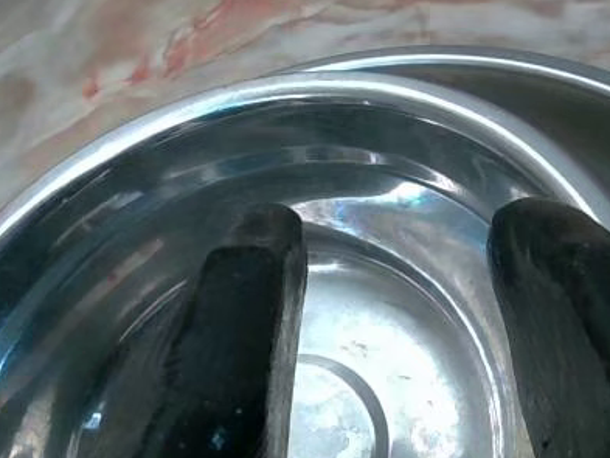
| greater camera distance (the spot at pixel <578, 176>, the spot at pixel <401, 55>) | spot at pixel <401, 55> |
| the spot at pixel <89, 112> distance to camera (cm) | 27.8 |
| lens-to-spot at pixel <570, 131> distance (cm) | 15.6 |
| the spot at pixel <137, 145> camera depth (cm) | 15.5 |
| true distance the spot at pixel <570, 131> to the spot at pixel <24, 6> (cm) | 33.5 |
| camera range to the spot at pixel <6, 50> (cm) | 34.3 |
| the spot at pixel <24, 6> z distance from camera (cm) | 37.3 |
